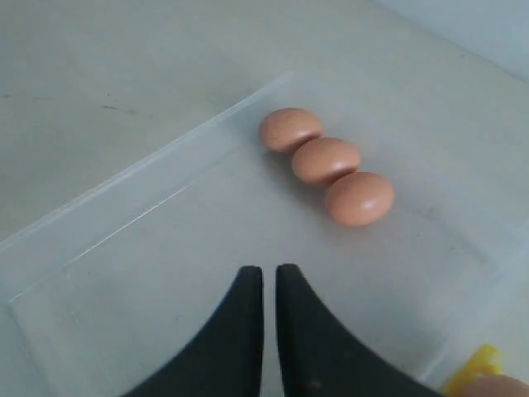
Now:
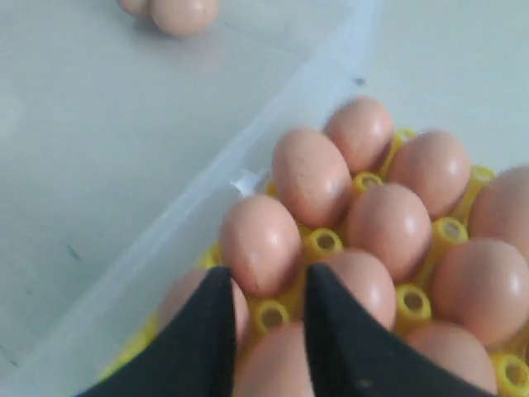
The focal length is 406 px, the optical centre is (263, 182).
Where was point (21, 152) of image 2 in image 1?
[153, 292]
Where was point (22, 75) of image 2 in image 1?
[160, 194]
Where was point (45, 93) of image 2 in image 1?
[179, 222]
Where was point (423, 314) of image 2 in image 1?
out of view
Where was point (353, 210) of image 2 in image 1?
out of view
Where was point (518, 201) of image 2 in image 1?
out of view
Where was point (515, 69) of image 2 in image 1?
out of view
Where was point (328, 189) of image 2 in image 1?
out of view
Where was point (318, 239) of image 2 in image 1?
out of view
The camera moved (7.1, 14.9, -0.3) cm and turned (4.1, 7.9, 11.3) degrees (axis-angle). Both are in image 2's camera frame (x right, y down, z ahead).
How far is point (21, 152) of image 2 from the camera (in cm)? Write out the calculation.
Same point in image 1: (153, 292)
Lens distortion: small
Corrected for the turn = (153, 292) rotated by (-4.1, -7.9, -11.3) degrees = (116, 356)
Parallax in y = 356 - 152 = 204 px
Pixels from centre = 356 - 182 = 174 px
Depth = (focal length · move down - pixels from centre · move ahead) / parallax = (406 · 14.9 - 174 · (-0.3)) / 204 = (6049.4 - (-52.2)) / 204 = 6101.6 / 204 = 29.9 cm
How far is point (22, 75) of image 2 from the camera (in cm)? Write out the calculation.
Same point in image 1: (160, 194)
Lens distortion: small
Corrected for the turn = (160, 194) rotated by (-4.1, -7.9, -11.3) degrees = (105, 251)
Parallax in y = 251 - 75 = 176 px
Pixels from centre = 251 - 182 = 69 px
Depth = (focal length · move down - pixels from centre · move ahead) / parallax = (406 · 14.9 - 69 · (-0.3)) / 176 = (6049.4 - (-20.7)) / 176 = 6070.1 / 176 = 34.5 cm
